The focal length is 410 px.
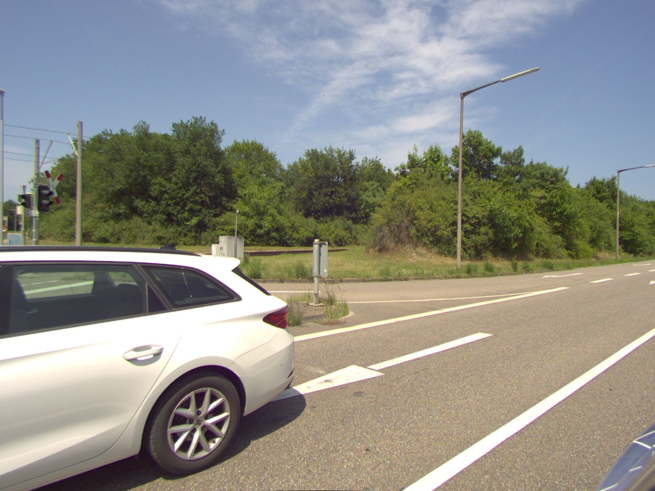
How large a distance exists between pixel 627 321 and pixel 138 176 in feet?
138

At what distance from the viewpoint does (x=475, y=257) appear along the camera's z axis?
2649cm

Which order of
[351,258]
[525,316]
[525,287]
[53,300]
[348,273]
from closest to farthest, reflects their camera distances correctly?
[53,300], [525,316], [525,287], [348,273], [351,258]

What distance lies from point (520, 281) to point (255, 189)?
3461 centimetres

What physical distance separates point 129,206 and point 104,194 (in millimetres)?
2504

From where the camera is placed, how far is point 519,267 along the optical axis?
2290 centimetres

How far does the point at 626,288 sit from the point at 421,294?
7.84m

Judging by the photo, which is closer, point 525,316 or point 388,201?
point 525,316

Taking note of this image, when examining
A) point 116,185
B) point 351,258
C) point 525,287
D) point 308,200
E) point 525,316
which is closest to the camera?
point 525,316

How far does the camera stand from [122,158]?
44.0 metres

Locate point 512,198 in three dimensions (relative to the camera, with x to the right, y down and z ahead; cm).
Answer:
(1268, -308, 2806)

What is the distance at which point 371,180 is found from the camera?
60212mm

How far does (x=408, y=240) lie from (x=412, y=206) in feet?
7.36

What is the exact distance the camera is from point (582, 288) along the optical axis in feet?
46.1

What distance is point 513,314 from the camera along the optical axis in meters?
8.72

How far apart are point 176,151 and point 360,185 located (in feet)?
93.1

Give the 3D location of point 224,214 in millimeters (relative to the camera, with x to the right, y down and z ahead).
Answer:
(-10725, -3143, 42135)

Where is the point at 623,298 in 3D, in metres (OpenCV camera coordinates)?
(8.26, 1.43, 11.54)

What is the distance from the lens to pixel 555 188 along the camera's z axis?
39826 mm

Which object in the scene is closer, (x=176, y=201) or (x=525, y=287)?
(x=525, y=287)

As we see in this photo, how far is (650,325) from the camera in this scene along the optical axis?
7.58 meters

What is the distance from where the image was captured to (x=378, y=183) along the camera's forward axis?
192 ft

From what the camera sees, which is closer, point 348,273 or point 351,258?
point 348,273
